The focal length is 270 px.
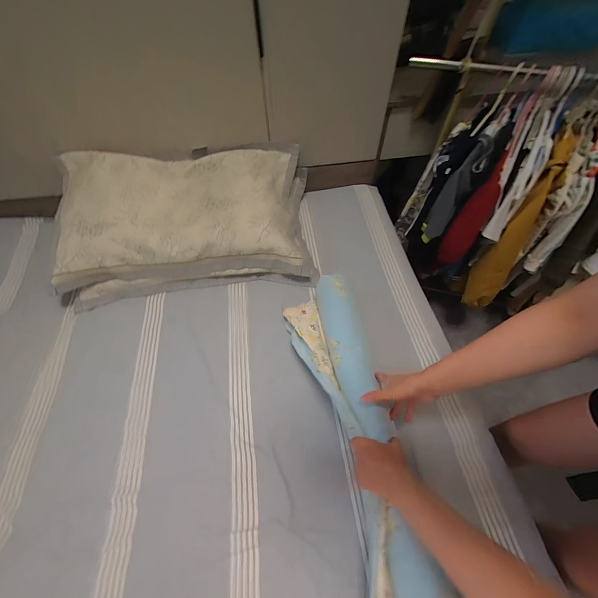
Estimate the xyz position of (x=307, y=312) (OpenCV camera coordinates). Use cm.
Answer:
(2.3, 3.7, 71.7)

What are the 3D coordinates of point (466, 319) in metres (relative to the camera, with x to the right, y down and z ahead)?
(0.712, 0.086, 1.162)

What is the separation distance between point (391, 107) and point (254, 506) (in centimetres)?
104.0

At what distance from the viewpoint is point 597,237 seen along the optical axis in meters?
0.707

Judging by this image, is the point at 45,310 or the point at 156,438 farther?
the point at 45,310

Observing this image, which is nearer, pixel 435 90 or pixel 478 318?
pixel 435 90

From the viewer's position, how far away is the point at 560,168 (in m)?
0.669

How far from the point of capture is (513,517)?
0.502 meters

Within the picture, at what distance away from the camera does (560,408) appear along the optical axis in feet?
1.723

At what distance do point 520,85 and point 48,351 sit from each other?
1363 mm

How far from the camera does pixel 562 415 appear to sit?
1.664 ft

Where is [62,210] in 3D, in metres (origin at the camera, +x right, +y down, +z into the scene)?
(-0.642, -0.241, 0.742)

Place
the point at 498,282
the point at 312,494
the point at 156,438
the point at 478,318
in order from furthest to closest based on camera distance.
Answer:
1. the point at 478,318
2. the point at 498,282
3. the point at 156,438
4. the point at 312,494

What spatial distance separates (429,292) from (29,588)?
4.487 ft

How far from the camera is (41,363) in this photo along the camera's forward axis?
2.322 feet

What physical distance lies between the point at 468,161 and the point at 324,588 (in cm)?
95.8

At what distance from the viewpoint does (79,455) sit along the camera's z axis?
2.022 ft

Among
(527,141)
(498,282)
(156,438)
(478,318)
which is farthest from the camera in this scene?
(478,318)

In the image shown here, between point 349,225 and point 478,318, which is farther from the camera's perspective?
point 478,318

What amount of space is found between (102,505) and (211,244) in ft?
2.003

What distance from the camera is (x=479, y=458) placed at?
573 millimetres

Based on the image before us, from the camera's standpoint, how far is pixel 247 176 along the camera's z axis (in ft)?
2.515

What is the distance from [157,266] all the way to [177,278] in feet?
0.222
